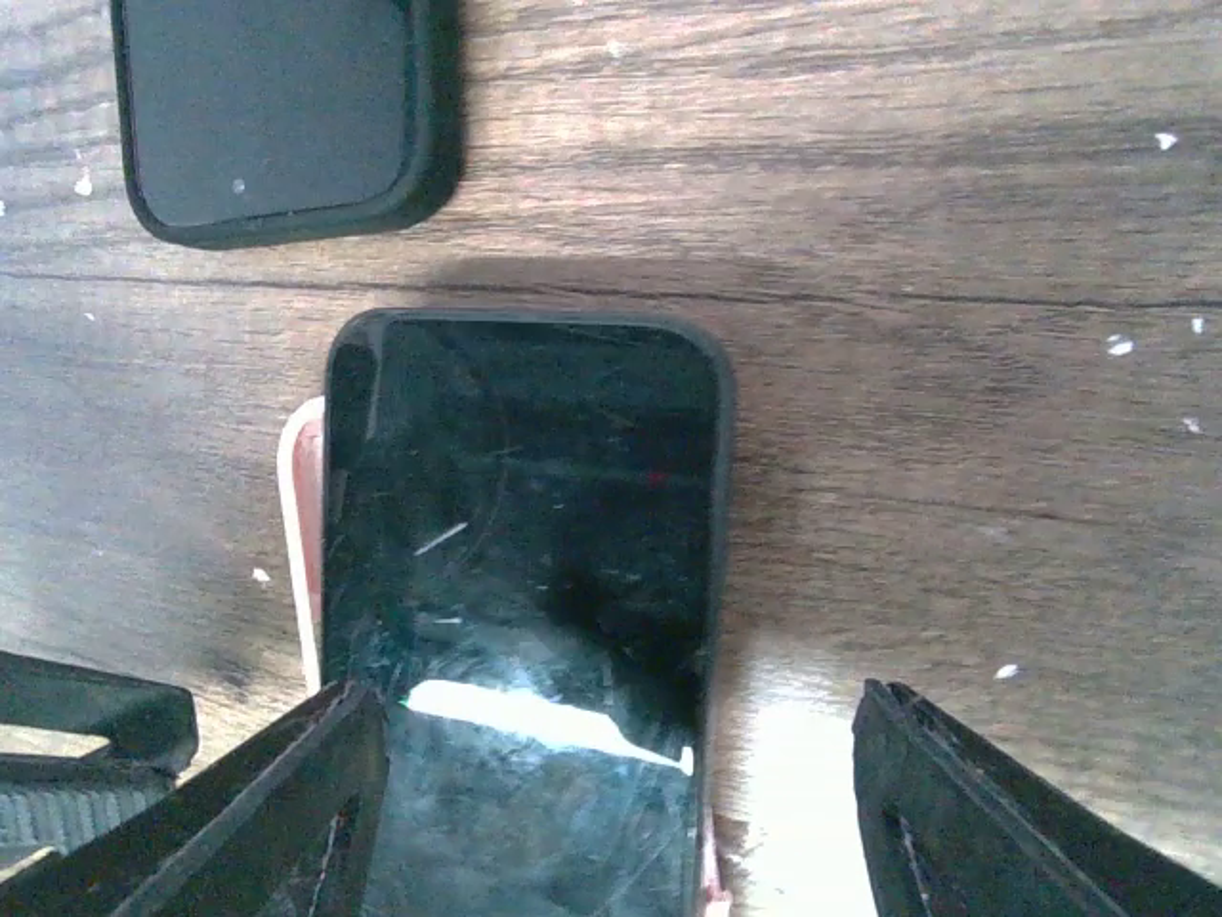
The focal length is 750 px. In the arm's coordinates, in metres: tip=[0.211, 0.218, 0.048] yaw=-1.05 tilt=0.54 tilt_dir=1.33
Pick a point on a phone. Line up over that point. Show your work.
Phone: pixel (527, 467)
Going straight down, the gripper lands at: (665, 682)
Offset right in the image ≈ -0.022 m
Offset up in the image ≈ 0.031 m
Image right, in the arm's axes = (cos(yaw), sin(yaw)) = (cos(-1.05), sin(-1.05)) = (0.498, -0.867)
Image up, in the arm's axes = (-sin(yaw), cos(yaw)) = (0.867, 0.498)
Move = offset right * image right + offset up * image up = -0.022 * (0.498, -0.867) + 0.031 * (0.867, 0.498) = (0.016, 0.035) m
New position = tip + move = (0.211, 0.218) + (0.016, 0.035) = (0.227, 0.253) m
Distance to move = sqrt(0.016^2 + 0.035^2) = 0.038 m
Lined up before the move (within 0.02 m)? 0.038 >= 0.02, so no
